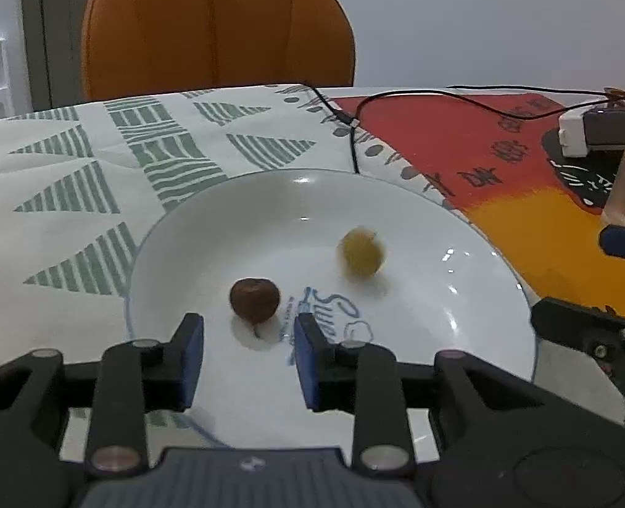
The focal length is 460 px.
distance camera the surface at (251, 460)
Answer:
Approximately 61 millimeters
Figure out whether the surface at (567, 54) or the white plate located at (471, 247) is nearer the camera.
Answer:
The white plate located at (471, 247)
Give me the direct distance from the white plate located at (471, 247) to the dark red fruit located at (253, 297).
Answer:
Approximately 135 millimeters
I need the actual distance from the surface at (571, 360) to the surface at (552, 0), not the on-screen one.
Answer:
Approximately 732 millimeters
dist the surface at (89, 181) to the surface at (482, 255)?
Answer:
Approximately 275 millimeters
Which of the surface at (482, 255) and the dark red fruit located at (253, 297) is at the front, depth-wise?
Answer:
The dark red fruit located at (253, 297)
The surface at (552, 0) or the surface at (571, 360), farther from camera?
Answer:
The surface at (552, 0)
